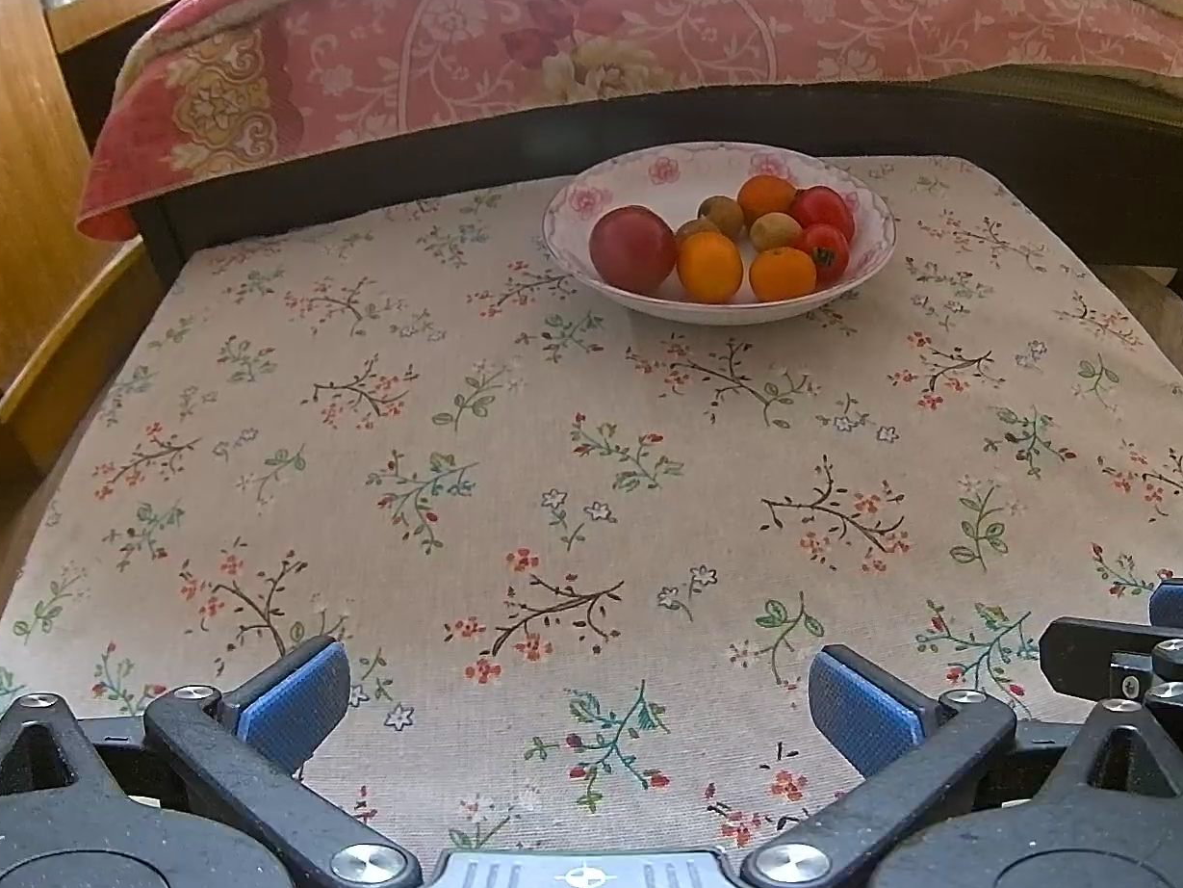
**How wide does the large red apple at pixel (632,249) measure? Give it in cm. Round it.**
About 4 cm.

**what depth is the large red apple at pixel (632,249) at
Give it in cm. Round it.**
Around 32 cm.

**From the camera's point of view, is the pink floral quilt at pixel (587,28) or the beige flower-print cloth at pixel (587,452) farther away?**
The more distant is the pink floral quilt.

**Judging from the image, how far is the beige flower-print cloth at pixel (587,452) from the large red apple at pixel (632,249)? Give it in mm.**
Around 103 mm.

